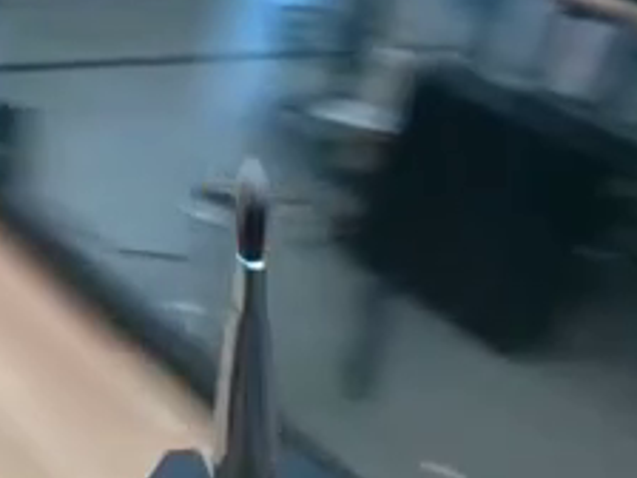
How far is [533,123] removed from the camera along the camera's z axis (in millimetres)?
2381

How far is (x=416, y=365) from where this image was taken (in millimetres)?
2298

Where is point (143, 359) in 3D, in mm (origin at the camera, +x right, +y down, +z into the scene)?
(-108, 74, 556)

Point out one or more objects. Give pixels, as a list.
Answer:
- thin dark brush [237, 359]

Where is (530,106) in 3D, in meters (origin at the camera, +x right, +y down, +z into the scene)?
(0.515, -0.326, 2.517)

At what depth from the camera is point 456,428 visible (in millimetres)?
2120

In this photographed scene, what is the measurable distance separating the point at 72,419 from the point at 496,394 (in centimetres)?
191.7

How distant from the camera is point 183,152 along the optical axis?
3.01 metres

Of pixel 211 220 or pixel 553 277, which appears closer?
pixel 553 277

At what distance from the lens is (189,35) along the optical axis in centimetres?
410.2

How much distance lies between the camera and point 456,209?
97.83 inches

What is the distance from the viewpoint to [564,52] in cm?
289.7

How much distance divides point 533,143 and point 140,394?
6.429 ft

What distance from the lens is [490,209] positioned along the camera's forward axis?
96.25 inches

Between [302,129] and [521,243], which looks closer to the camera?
[521,243]

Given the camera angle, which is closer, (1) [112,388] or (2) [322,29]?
(1) [112,388]

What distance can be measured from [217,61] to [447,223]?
1.76 metres

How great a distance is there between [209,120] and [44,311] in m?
2.79
